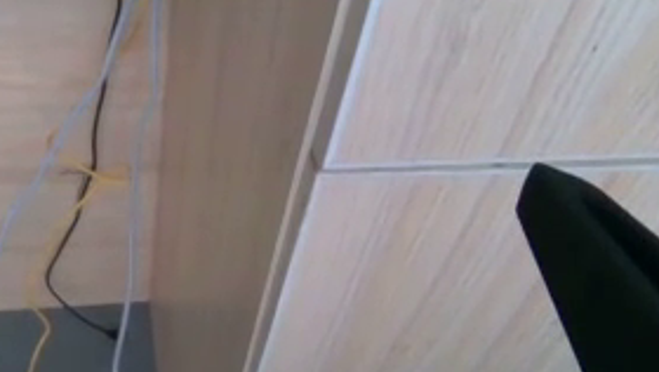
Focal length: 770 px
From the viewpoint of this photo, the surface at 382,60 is 34.0 cm away.
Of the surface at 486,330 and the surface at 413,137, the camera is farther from the surface at 486,330.
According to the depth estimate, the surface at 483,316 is 55.2 cm from the camera.
